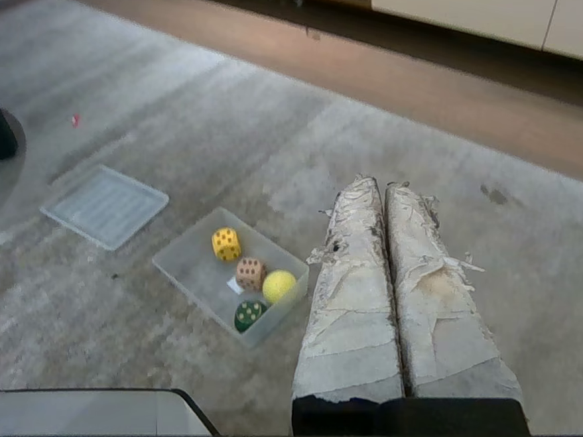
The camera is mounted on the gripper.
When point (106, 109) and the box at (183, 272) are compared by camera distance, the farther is point (106, 109).
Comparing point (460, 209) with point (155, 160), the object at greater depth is point (155, 160).
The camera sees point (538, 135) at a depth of 1080 mm.
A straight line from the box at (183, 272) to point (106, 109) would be 760 mm long.
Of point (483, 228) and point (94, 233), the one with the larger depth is point (94, 233).
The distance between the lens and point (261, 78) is 1441 mm.
